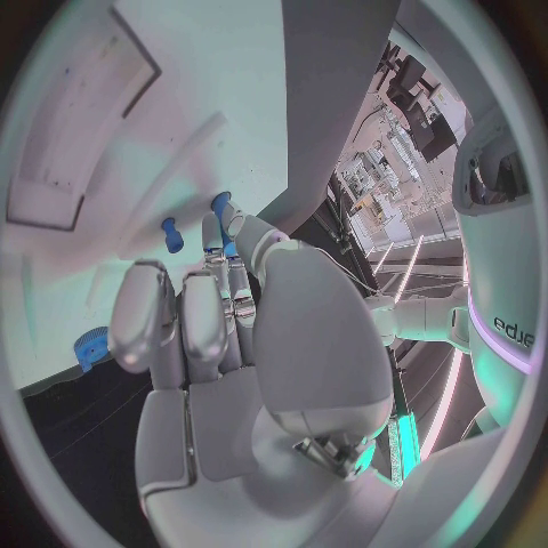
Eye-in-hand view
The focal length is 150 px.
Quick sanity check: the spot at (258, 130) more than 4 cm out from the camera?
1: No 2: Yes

2

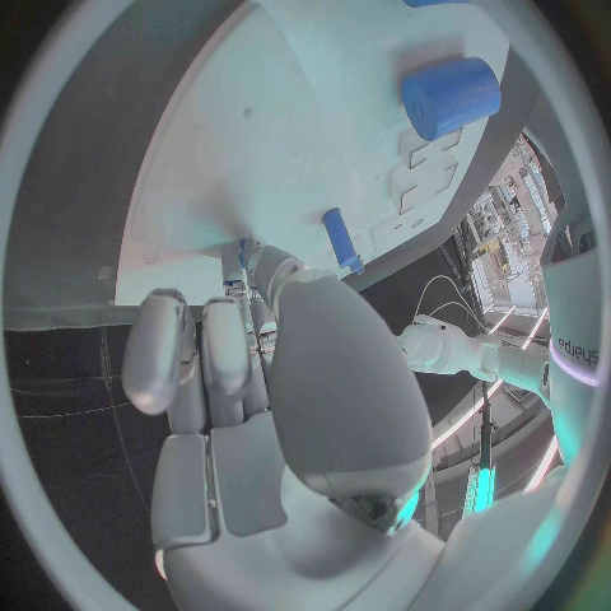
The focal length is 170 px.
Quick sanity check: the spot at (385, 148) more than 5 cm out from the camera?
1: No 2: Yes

2

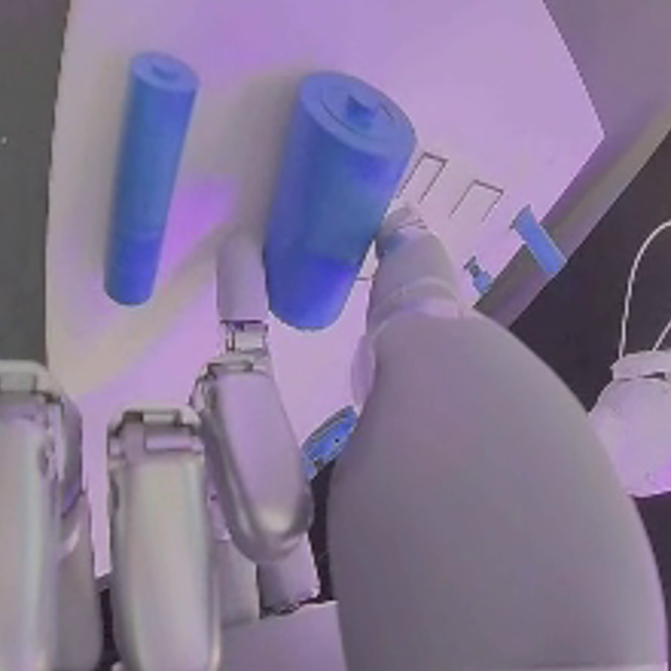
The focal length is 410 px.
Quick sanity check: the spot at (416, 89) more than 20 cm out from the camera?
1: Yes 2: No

2

